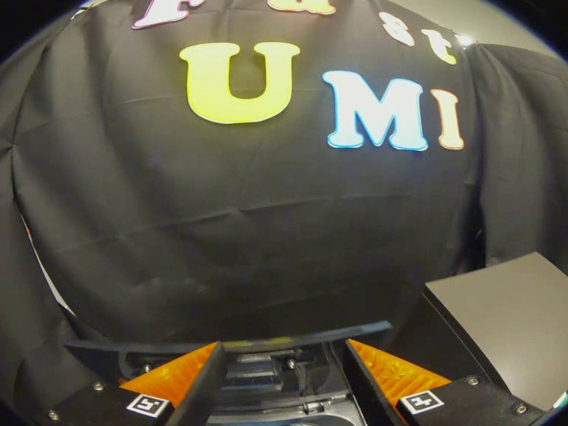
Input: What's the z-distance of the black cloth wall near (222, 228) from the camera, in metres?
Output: ~0.621 m.
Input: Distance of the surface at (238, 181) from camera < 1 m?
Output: Yep.
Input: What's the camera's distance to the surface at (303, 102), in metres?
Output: ~0.590 m.
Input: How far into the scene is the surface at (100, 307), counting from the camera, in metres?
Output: ~0.520 m.
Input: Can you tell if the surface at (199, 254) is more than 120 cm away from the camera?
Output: Nope.
